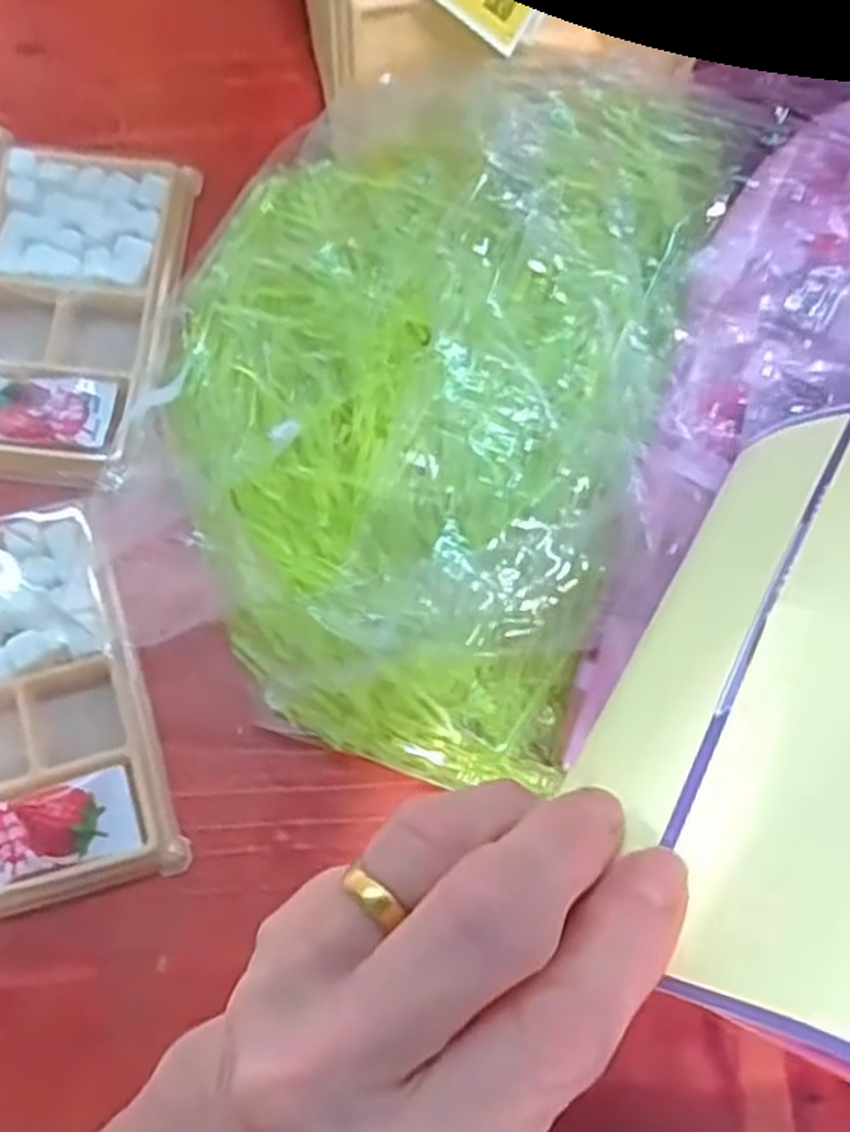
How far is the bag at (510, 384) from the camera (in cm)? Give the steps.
Opposite edges: (610, 63), (361, 759)
True size ≈ 24.3 cm
Size in pixels = √((610 − 361)² + (759 − 63)²) = 739 px
Focal length ≈ 910 px
Depth = focal length × true size ÷ size in pixels = 910 × 24.3 ÷ 739 = 29.9 cm
